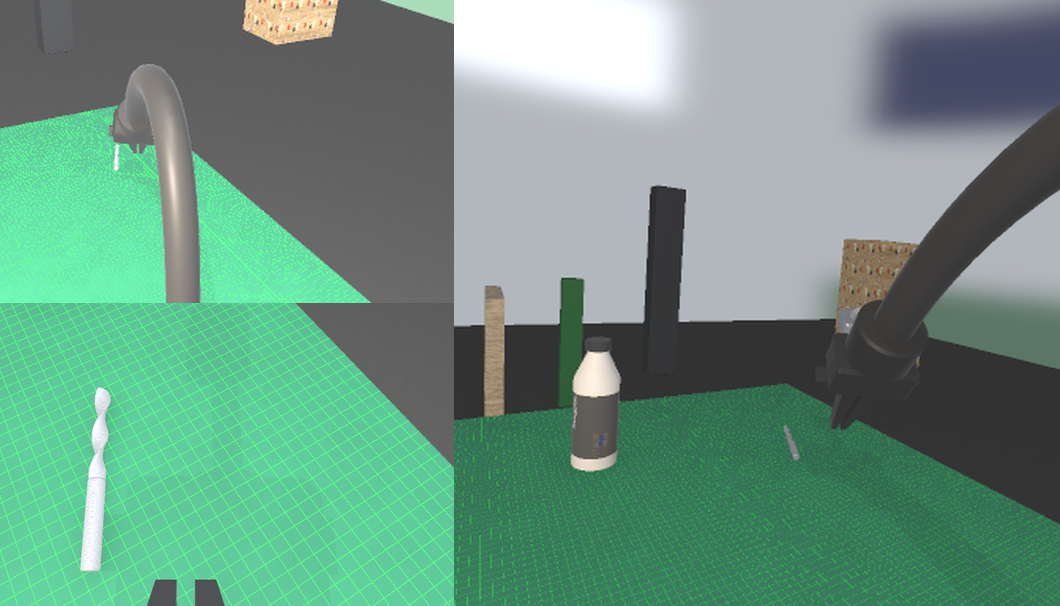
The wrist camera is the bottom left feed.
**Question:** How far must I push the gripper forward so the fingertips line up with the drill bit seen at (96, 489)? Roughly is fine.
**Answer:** ~8 centimeters

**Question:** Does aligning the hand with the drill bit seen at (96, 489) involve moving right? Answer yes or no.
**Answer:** no

